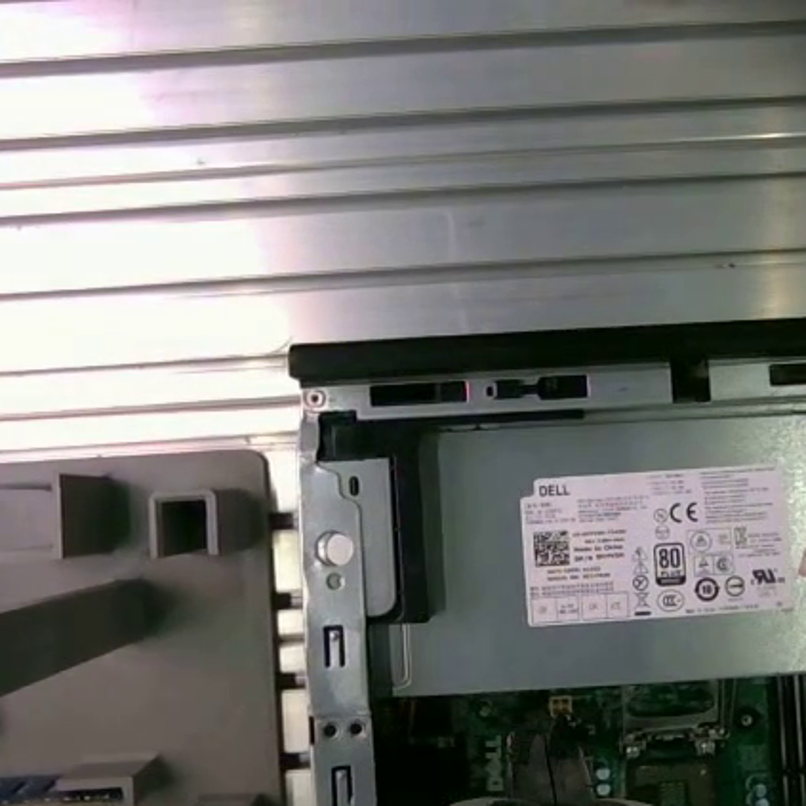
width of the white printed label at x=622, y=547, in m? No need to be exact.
0.04 meters, roughly.

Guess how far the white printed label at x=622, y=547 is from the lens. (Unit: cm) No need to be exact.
22 centimeters from the camera.

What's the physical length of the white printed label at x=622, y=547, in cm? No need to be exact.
I'd say 8 centimeters.

